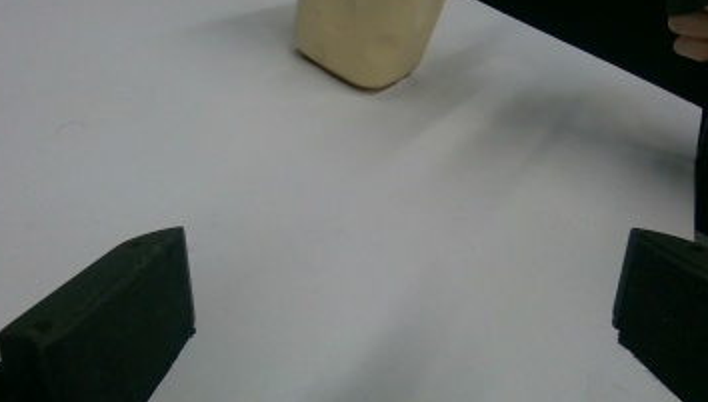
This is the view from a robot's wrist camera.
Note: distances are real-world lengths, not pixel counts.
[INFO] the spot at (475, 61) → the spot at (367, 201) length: 241 mm.
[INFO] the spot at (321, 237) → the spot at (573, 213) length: 168 mm.
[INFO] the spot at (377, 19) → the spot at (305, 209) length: 134 mm.
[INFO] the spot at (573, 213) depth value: 270 mm.
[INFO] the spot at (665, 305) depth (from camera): 73 mm.
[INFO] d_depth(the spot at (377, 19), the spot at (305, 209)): 56 mm.
